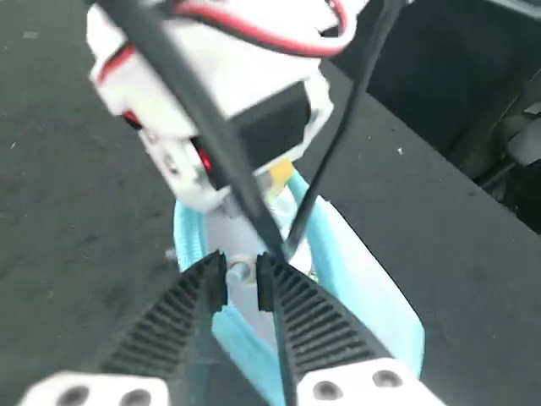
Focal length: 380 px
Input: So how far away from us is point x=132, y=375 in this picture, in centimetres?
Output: 7.8
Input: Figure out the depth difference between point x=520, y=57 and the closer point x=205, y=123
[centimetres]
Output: 42.3
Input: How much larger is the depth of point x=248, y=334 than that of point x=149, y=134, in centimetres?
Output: 3.7
